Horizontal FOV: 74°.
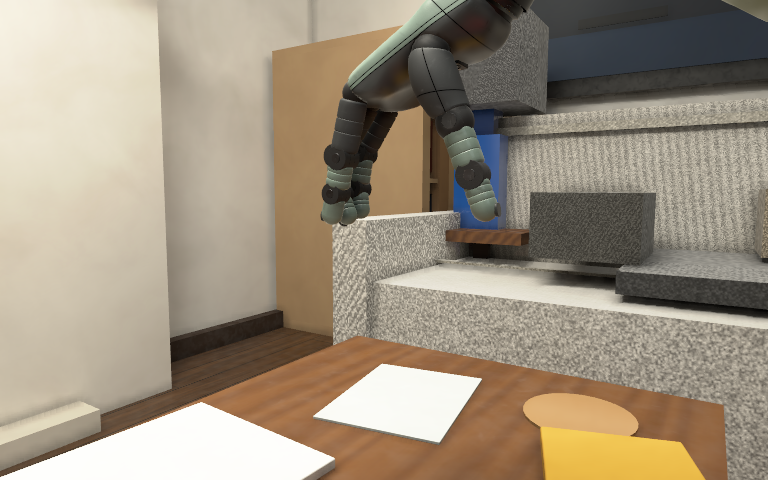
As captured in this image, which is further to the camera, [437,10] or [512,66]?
[512,66]

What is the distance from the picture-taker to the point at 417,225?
1.681 m

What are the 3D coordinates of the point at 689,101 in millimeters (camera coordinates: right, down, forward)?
(1208, -548, 2016)

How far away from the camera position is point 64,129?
1553mm

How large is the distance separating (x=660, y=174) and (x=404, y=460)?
1.492 meters

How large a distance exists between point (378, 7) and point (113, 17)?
4.842 ft

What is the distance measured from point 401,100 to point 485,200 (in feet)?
0.414

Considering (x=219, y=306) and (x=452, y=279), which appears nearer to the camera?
(x=452, y=279)

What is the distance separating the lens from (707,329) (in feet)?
3.390

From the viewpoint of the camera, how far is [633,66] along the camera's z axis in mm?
2048

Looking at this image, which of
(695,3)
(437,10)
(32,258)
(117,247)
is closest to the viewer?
(437,10)

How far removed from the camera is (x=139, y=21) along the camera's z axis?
173.4 cm

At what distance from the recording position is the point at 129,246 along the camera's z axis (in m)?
1.748

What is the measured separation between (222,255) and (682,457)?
2.298 meters

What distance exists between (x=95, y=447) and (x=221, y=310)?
6.739 feet

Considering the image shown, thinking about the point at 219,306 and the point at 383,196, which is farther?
the point at 219,306

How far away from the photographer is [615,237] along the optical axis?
4.254ft

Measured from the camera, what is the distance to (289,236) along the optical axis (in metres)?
2.711

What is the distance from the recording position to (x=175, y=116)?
2.272 meters

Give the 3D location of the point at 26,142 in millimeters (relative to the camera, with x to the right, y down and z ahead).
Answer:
(-1030, -281, 1469)

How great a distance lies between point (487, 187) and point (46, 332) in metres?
1.637

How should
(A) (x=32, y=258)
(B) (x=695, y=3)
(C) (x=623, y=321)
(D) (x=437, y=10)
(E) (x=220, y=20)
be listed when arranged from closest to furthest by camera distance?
(D) (x=437, y=10)
(C) (x=623, y=321)
(A) (x=32, y=258)
(B) (x=695, y=3)
(E) (x=220, y=20)

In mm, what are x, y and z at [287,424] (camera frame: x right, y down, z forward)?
(-121, 232, 641)
